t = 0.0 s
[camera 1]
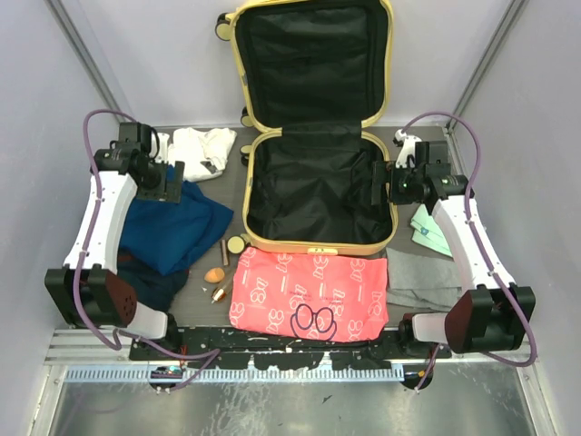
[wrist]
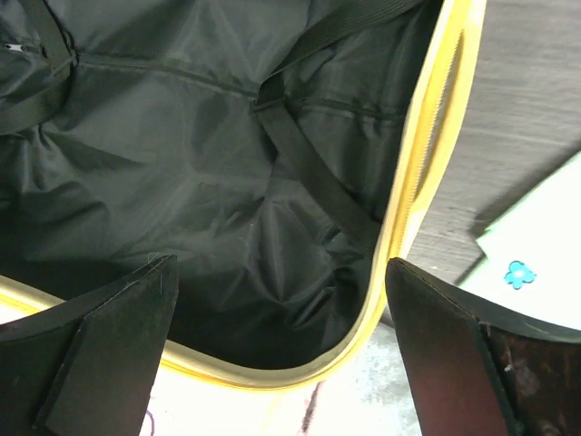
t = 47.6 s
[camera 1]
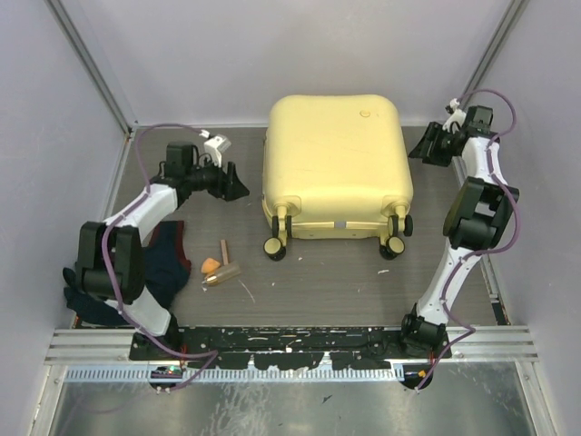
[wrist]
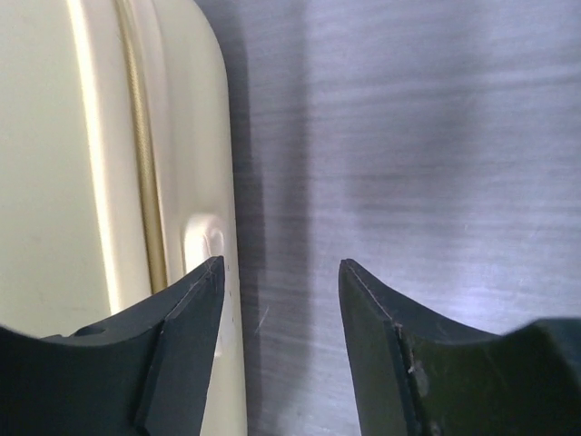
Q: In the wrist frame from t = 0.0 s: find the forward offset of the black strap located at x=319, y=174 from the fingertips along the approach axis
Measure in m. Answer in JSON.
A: {"estimate_m": 0.119}
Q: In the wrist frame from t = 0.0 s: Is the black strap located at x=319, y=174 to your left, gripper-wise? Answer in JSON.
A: {"estimate": false}
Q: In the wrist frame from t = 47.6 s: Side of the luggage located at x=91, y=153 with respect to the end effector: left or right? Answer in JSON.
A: {"estimate": "left"}
